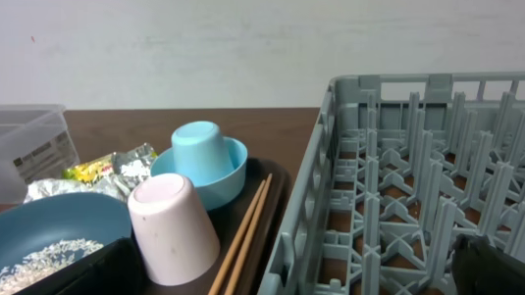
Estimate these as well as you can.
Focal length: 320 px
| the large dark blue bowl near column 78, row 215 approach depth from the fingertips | 0.207 metres |
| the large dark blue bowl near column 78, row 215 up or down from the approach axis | Down |
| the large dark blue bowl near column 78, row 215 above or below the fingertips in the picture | Above |
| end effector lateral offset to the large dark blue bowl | Left 0.228 metres |
